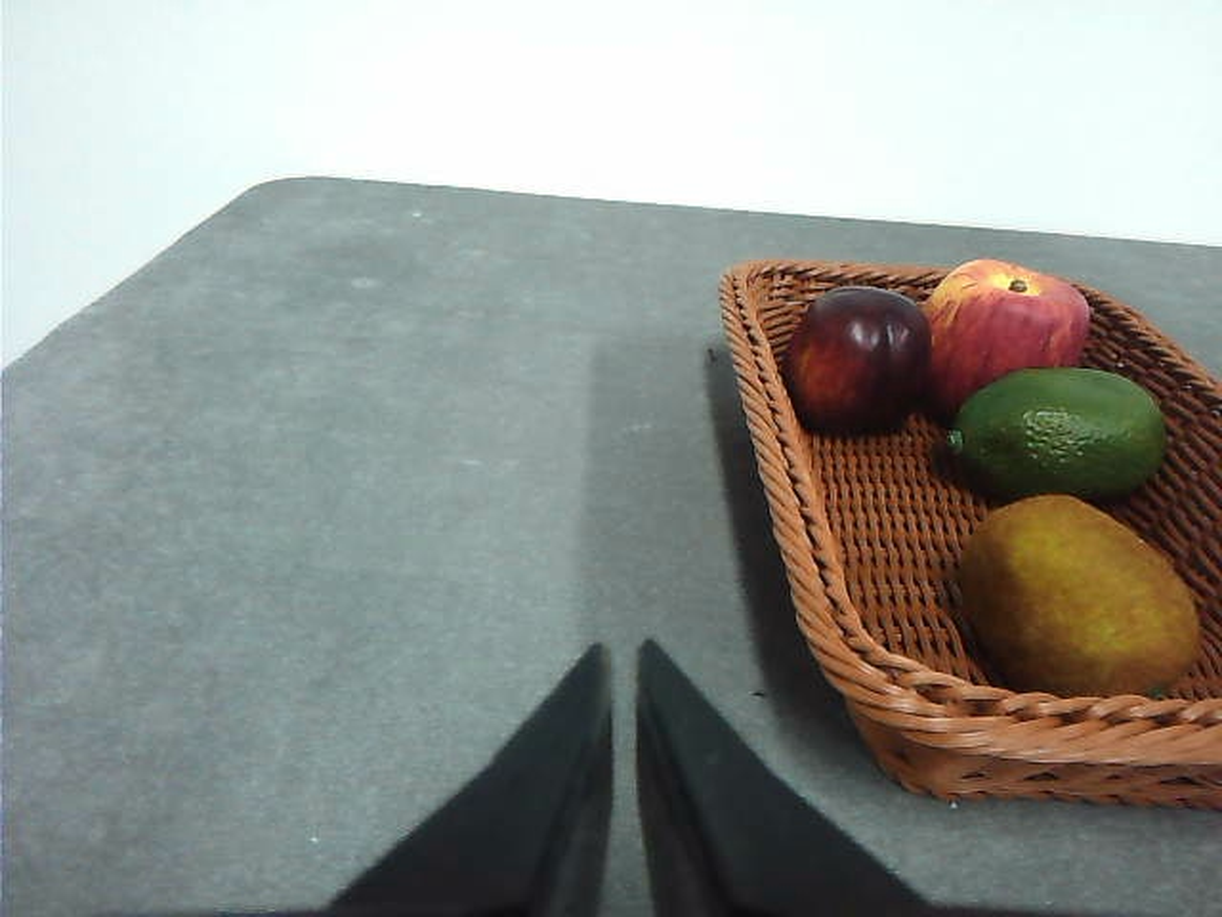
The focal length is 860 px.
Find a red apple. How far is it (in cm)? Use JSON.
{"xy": [1003, 325], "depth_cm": 36.6}
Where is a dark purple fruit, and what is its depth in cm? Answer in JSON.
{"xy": [858, 356], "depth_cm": 36.5}
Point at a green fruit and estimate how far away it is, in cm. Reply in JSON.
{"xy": [1060, 432], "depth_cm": 32.8}
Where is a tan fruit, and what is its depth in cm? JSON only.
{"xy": [1079, 598], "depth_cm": 24.5}
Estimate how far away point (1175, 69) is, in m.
0.67
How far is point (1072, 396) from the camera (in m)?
0.33
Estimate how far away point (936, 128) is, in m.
0.69
